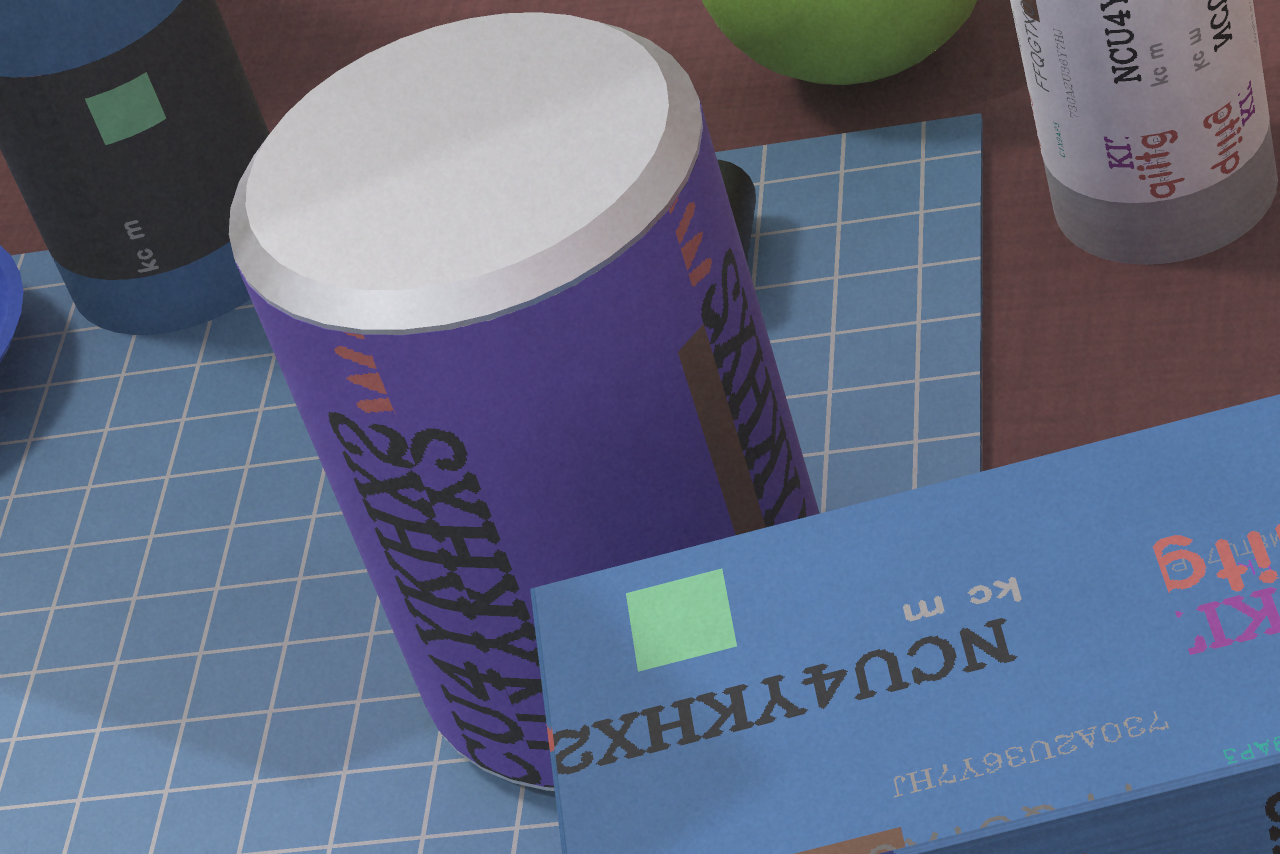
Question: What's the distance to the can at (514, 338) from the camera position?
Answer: 453 millimeters

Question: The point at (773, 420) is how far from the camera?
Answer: 500 millimeters

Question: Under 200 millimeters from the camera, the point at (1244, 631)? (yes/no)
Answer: no

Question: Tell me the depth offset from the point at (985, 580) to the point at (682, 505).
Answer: 80 millimeters

